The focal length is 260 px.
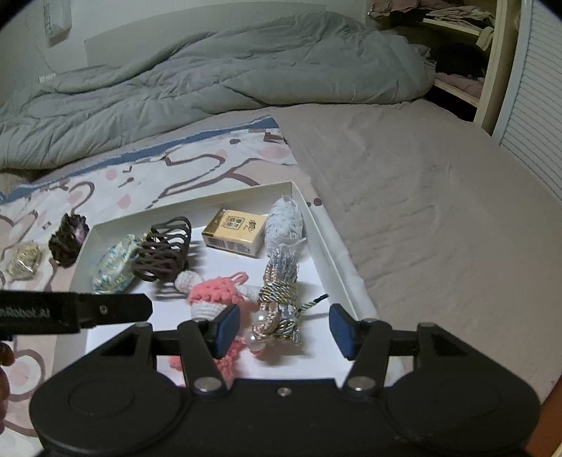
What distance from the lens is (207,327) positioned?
0.317 feet

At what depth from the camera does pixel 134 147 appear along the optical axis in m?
0.609

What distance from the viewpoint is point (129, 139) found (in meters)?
0.632

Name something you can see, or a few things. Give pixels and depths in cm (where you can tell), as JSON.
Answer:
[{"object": "small gold trinket", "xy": [23, 263]}, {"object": "dark crocheted scrunchie", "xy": [68, 242], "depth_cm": 32.2}]

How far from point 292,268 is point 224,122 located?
1.847 ft

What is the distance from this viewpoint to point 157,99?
63.3cm

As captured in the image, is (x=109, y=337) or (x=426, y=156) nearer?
(x=109, y=337)

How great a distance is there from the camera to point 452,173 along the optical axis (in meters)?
0.485

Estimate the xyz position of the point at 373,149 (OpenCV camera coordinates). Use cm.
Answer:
(19.8, -21.5, 54.5)

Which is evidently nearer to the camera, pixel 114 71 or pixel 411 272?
pixel 411 272

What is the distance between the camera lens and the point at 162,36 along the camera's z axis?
0.787 metres

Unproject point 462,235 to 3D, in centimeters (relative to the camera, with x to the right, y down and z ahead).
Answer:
(29.5, -1.6, 36.8)

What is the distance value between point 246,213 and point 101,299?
25.4cm

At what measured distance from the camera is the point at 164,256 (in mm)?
278

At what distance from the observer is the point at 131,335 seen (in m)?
0.075

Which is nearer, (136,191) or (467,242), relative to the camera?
(467,242)

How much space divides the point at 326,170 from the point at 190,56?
0.783 meters

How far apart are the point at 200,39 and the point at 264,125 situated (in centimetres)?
64.5
